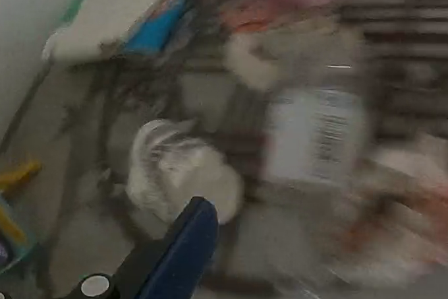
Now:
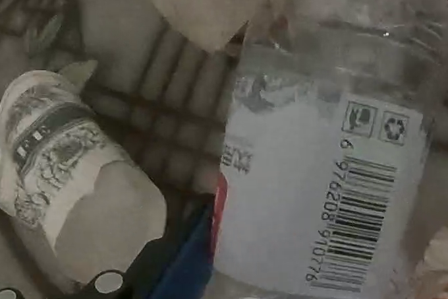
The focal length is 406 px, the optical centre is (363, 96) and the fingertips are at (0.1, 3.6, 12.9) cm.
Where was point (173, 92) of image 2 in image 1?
[245, 127]
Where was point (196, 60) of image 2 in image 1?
[258, 106]
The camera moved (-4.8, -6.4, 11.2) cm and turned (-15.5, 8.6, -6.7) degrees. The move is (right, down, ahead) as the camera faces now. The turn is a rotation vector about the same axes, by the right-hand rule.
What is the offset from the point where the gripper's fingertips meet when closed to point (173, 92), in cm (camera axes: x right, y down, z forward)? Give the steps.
Match in image 1: (245, 127)
Lens distortion: significant, but it mostly cancels in the depth
Without the rotation = (245, 127) rotated by (15.5, -8.6, 6.7) degrees = (175, -4)
Parallax in y = -4 - 92 = -96 px
Pixels from centre = -4 - 96 = -100 px
Depth = (focal length * move down - pixels from centre * move ahead) / parallax = (406 * (-6.4) - (-100) * 11.2) / (-96) = (-2598.4 - (-1120)) / (-96) = -1478.4 / (-96) = 15.4 cm
Right of the camera ≈ -7.8 cm
Down from the camera ≈ -0.1 cm
From the fingertips = (right, down, depth) - fingertips = (-7.8, -0.1, 15.4) - (0.1, 3.6, 12.9) = (-7.9, -3.7, 2.5) cm
If I closed now, would that point be between the fingertips? no
